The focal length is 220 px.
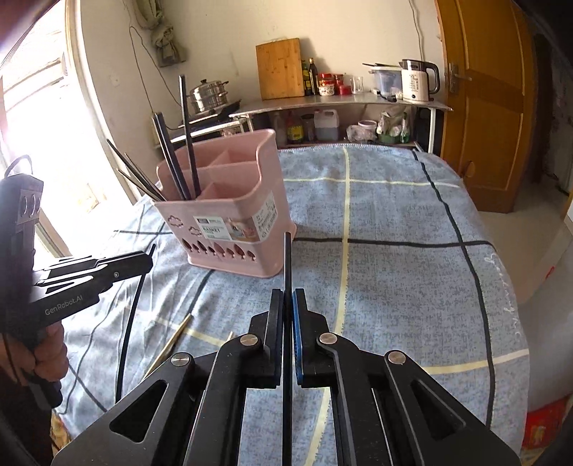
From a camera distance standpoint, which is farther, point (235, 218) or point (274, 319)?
point (235, 218)

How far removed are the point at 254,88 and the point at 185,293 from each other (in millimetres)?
1550

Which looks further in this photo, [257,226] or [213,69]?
[213,69]

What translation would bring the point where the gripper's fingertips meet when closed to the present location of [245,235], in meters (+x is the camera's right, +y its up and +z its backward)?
(-0.040, 0.042, -0.087)

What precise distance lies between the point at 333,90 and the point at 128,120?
1320 millimetres

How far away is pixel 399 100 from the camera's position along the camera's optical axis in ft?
2.685

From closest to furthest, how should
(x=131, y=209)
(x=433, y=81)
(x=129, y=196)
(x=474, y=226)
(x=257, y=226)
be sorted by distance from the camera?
1. (x=257, y=226)
2. (x=474, y=226)
3. (x=131, y=209)
4. (x=433, y=81)
5. (x=129, y=196)

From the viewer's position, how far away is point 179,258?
1.007 feet

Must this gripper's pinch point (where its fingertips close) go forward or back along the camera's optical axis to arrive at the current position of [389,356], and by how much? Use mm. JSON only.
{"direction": "back", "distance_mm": 63}

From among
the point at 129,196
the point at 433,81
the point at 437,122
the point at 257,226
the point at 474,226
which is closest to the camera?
the point at 257,226

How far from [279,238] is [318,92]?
135.7cm

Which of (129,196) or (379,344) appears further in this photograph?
(129,196)

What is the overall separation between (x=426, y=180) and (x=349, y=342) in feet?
1.237

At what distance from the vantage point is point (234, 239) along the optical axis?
0.227 metres

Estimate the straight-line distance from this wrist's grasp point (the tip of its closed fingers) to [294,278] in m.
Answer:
0.114

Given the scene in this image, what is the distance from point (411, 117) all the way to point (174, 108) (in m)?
1.703

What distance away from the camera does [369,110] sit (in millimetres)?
1228

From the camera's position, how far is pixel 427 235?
245mm

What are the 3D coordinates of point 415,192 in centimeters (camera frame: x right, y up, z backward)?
(21.7, 8.0, -31.3)

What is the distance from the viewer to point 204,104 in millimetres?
1129

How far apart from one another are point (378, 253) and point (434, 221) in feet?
0.359

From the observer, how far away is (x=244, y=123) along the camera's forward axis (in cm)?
107.8

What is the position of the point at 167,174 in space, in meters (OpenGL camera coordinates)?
(-0.152, 0.086, -0.247)

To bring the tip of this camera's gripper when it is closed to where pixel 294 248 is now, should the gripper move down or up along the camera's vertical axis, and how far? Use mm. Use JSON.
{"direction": "up", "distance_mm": 27}

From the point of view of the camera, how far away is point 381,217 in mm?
284

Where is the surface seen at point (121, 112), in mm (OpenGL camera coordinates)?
(-1024, 802, -911)

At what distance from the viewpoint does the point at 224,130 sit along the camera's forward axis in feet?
3.872
